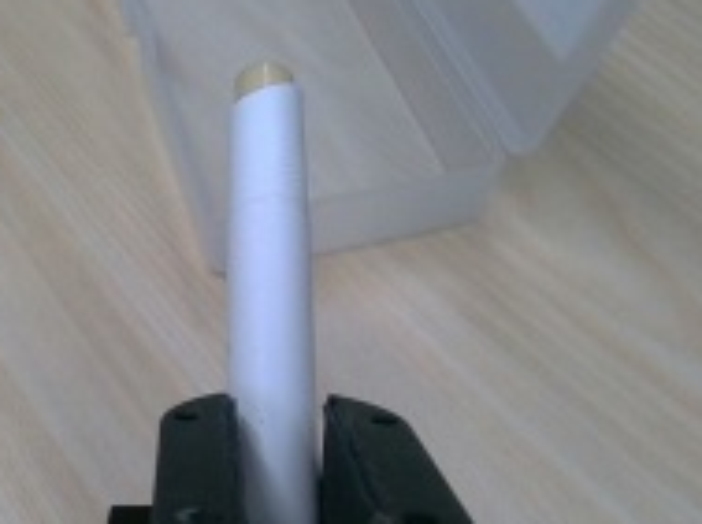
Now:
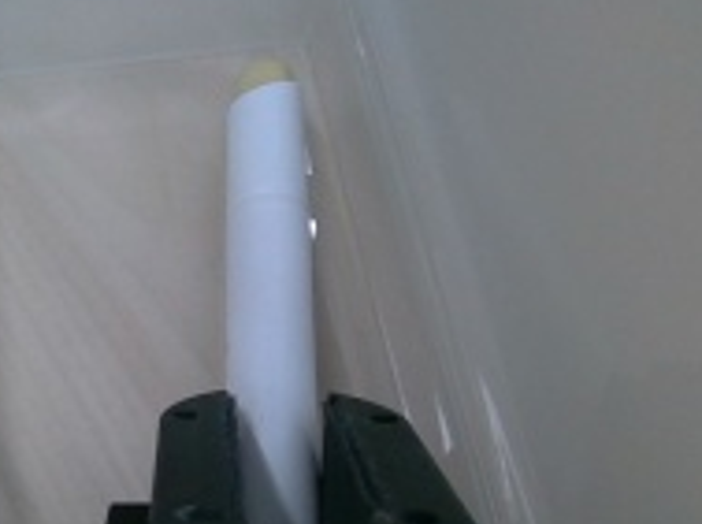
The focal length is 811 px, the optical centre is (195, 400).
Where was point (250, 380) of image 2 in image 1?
moved
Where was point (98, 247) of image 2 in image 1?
out of view
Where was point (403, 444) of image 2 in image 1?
on the gripper
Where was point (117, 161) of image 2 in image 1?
out of view
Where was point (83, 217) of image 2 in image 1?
out of view
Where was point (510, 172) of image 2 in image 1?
out of view
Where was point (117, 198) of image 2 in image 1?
out of view
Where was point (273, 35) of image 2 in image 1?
out of view
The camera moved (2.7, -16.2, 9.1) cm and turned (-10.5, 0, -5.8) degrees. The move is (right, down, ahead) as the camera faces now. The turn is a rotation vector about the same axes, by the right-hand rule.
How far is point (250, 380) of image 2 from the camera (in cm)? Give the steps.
In image 1: it moved, so can't triangulate
Depth by eye ≈ 9.1 cm
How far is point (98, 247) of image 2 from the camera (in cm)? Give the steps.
In image 1: out of view, so can't triangulate
Depth by eye ≈ 13.5 cm
